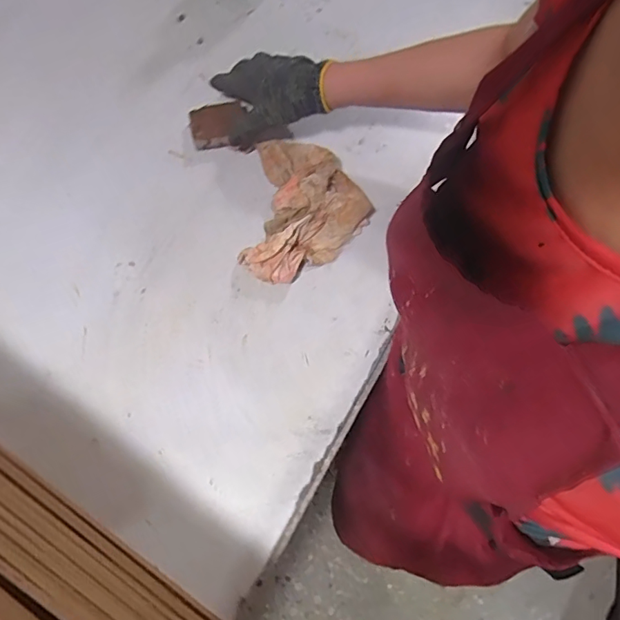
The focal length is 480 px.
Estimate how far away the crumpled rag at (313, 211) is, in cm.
55.8
